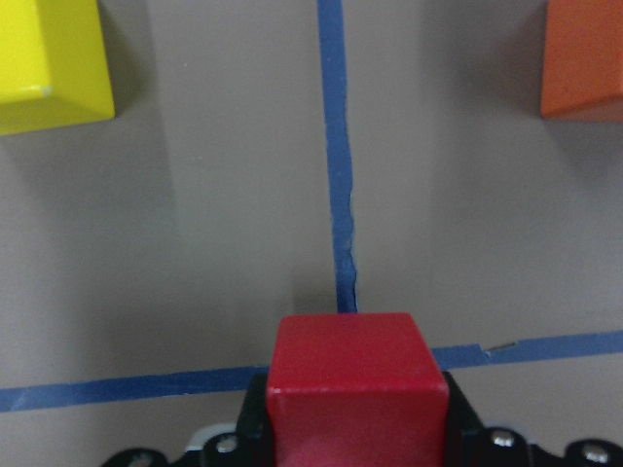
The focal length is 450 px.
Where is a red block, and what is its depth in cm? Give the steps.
Pixel: (357, 393)
Edges: (268, 390), (447, 390)
Span in pixels = 447 - 268 = 179 px
True span ≈ 4.8 cm
Depth = focal length * true span / span in pixels = 450 * 4.8 / 179 = 12.1 cm
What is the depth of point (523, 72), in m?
0.180
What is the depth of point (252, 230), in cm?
18.2
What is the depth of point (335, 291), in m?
0.186
